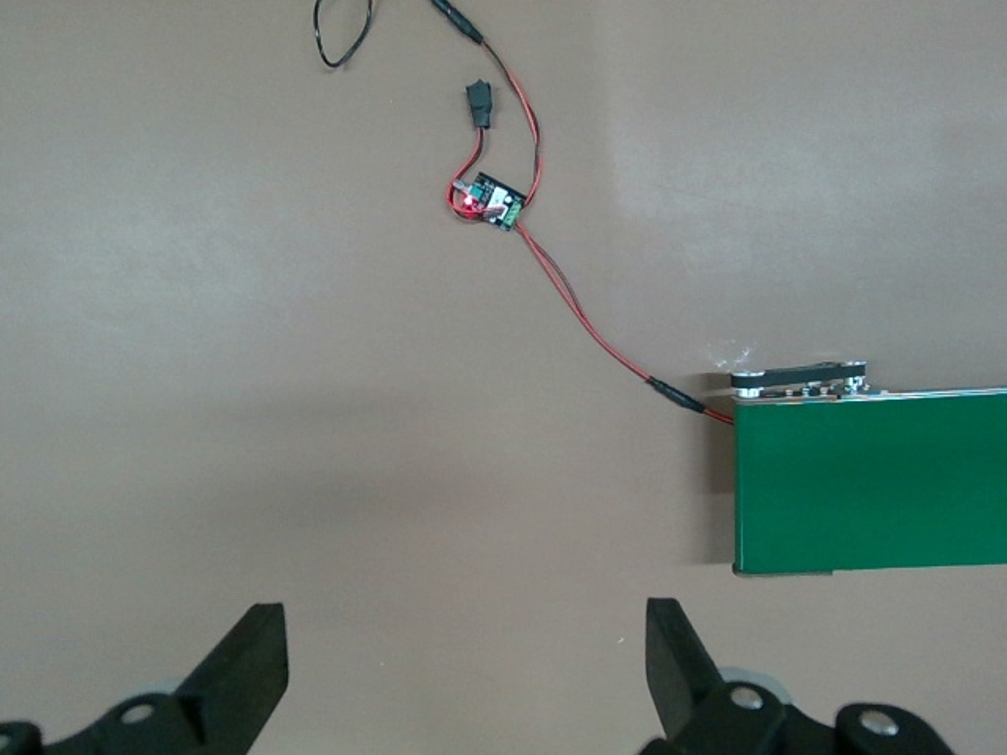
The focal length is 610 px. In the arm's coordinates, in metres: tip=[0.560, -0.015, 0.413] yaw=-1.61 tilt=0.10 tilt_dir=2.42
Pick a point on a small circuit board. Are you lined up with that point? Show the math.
Small circuit board: pixel (494, 197)
Where the gripper would land: (525, 377)
Gap right in the picture ≈ -0.024 m
Gap up in the picture ≈ 0.165 m
Picture right, in the arm's axes = (cos(yaw), sin(yaw)) = (cos(-1.61), sin(-1.61)) = (-0.039, -0.999)
Picture up, in the arm's axes = (-sin(yaw), cos(yaw)) = (0.999, -0.039)
Move = gap right · picture right + gap up · picture up = -0.024 · (-0.039, -0.999) + 0.165 · (0.999, -0.039) = (0.166, 0.018) m
New position = tip + move = (0.560, -0.015) + (0.166, 0.018) = (0.726, 0.003) m
Distance to move = √(0.166² + 0.018²) = 0.167 m
Lined up (within 0.02 m)? 0.167 ≥ 0.02, so no
